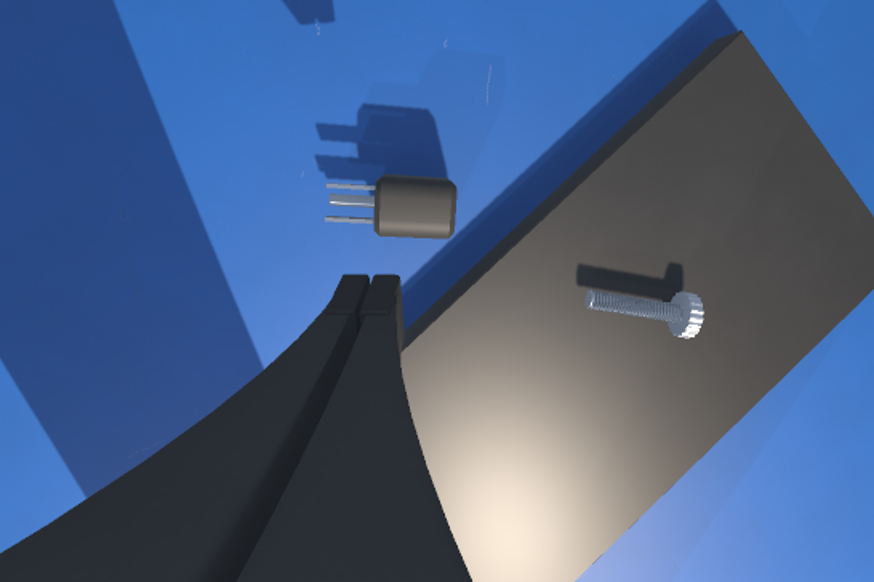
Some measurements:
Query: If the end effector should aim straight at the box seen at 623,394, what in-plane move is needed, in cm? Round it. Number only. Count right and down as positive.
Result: (+9, +10)
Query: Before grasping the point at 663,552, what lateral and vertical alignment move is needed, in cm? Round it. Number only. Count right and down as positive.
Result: (+11, +20)
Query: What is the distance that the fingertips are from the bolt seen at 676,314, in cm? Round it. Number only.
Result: 14
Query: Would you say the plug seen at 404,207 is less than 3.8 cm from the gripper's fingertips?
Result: no
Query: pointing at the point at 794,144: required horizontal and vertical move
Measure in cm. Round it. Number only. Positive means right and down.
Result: (+16, +0)
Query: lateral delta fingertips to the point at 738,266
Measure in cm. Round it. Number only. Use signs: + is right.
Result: +14
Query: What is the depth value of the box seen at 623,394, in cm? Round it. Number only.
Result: 24
